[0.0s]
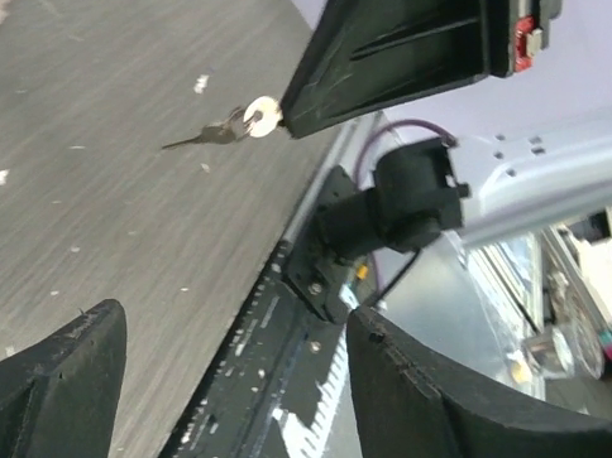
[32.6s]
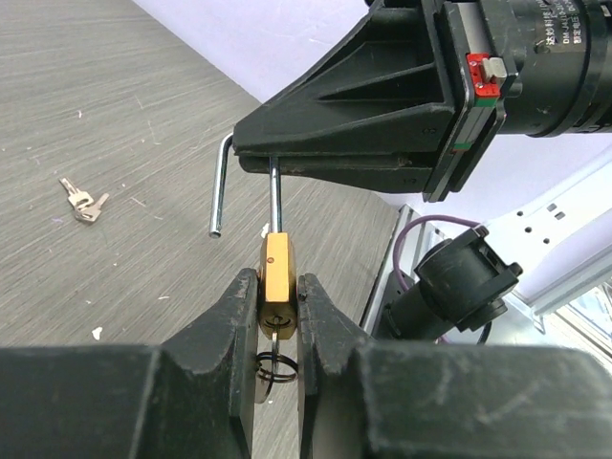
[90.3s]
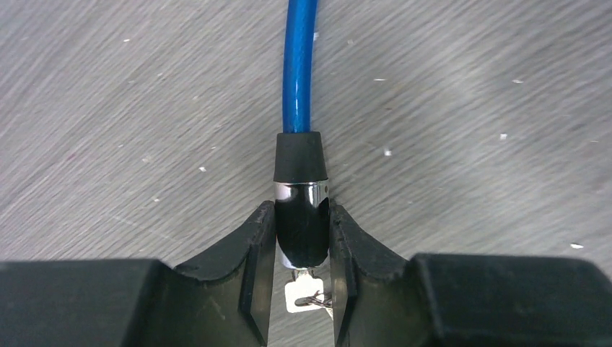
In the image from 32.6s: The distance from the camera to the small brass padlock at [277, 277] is 13 cm.
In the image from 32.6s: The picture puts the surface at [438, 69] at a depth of 15 cm.
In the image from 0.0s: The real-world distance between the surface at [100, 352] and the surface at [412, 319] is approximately 59 cm.
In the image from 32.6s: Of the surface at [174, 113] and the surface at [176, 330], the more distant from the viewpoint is the surface at [174, 113].
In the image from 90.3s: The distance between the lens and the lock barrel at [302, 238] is 14 cm.
